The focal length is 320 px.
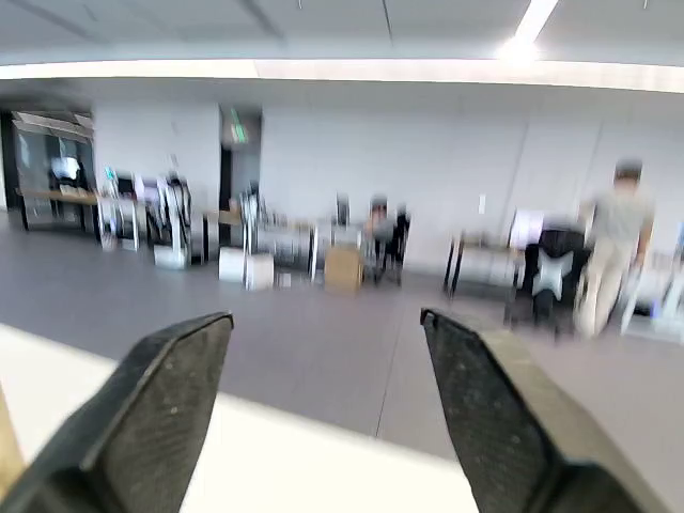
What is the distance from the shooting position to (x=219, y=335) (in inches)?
3.58

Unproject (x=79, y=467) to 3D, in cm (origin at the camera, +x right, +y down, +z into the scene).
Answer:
(-3.8, 2.7, 4.7)

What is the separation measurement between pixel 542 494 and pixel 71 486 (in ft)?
0.24

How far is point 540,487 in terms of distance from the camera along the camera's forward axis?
0.05 metres

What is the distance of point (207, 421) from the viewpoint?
84 mm

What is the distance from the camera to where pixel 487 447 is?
0.214 feet

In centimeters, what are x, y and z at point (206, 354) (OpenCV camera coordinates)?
(-3.4, 1.8, 8.3)

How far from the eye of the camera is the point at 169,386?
0.07m

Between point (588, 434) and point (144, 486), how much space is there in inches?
3.06

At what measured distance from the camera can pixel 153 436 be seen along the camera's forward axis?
6.2cm

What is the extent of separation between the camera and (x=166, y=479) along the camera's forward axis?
65 mm

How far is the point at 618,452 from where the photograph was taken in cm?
5.0

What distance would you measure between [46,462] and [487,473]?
0.08 m

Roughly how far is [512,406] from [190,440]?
0.07 m

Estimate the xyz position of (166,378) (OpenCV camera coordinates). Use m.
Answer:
(-0.035, 0.019, 0.066)

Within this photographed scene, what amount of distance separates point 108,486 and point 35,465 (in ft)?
0.04

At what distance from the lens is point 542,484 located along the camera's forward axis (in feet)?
0.18
